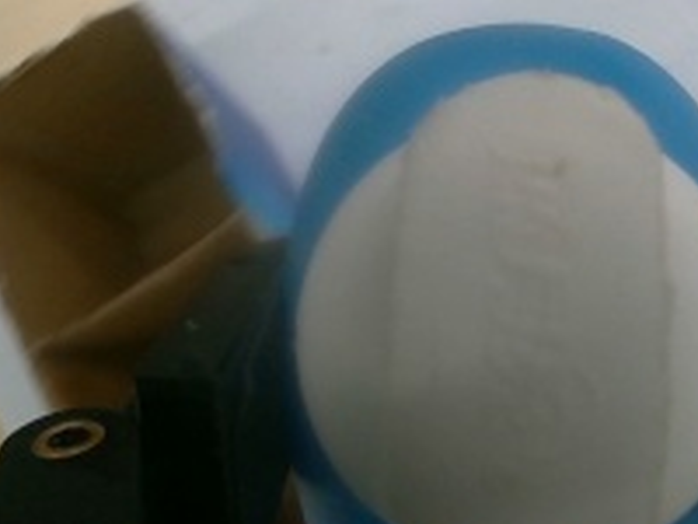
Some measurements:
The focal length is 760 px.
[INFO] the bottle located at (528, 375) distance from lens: 7 cm
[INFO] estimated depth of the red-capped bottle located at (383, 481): not in the image
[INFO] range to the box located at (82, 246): 38 cm
